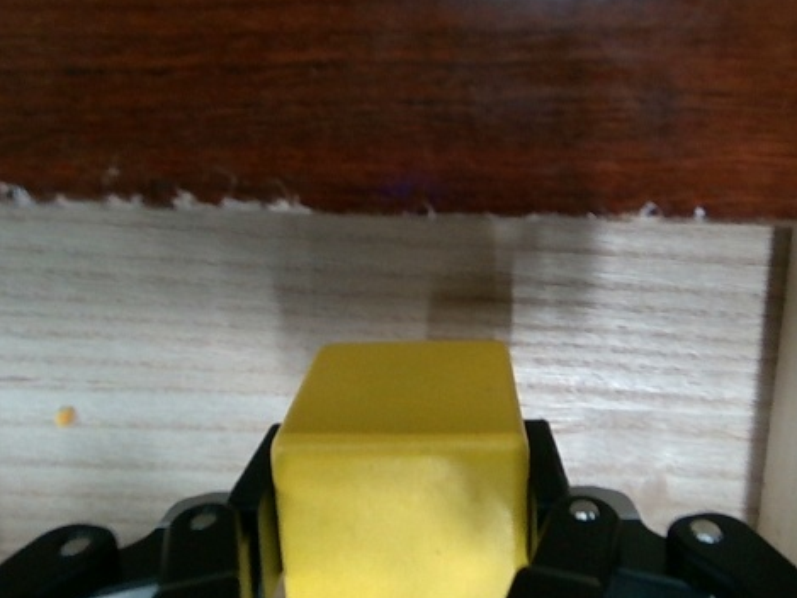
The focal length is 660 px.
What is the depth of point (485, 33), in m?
0.10
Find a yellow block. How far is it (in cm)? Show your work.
Position in the image: (401, 444)
Endpoints: (274, 479), (525, 479)
Apparent span = 525 − 274 = 251 px
Actual span ≈ 4.8 cm
Depth = focal length × actual span / apparent span = 660 × 4.8 / 251 = 12.6 cm
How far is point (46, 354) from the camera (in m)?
0.20
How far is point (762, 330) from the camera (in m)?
0.19
